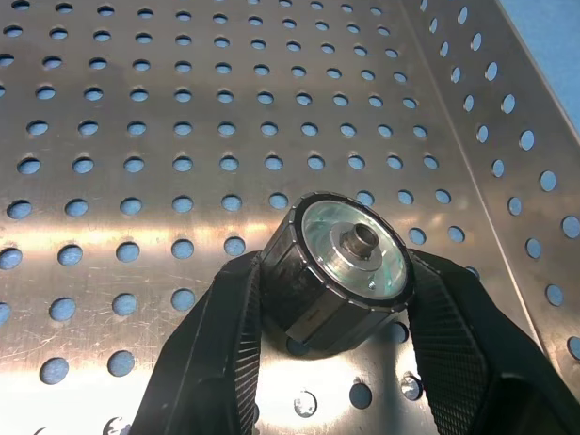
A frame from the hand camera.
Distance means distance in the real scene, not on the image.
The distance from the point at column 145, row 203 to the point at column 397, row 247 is 0.078 m.
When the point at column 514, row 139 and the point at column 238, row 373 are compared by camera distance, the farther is the point at column 514, row 139.
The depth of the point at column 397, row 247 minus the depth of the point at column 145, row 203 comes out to -0.024 m.
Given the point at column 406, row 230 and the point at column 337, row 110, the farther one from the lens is the point at column 337, row 110.
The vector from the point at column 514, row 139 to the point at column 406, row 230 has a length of 0.052 m.
